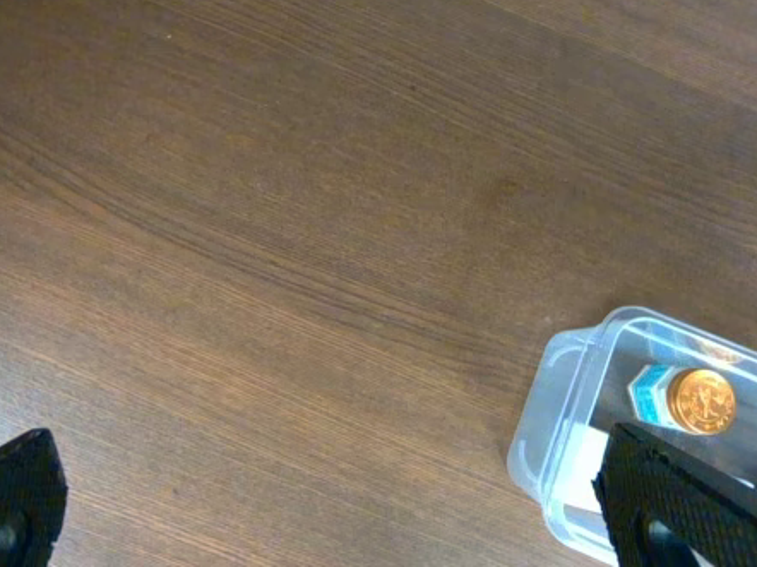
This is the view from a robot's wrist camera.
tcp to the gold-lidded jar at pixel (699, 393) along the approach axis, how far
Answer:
About 19.9 centimetres
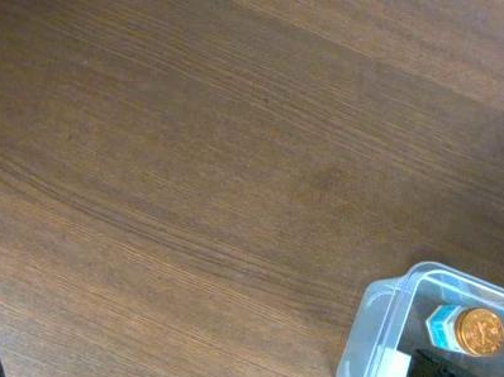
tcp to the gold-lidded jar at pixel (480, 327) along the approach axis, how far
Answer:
About 19.9 centimetres
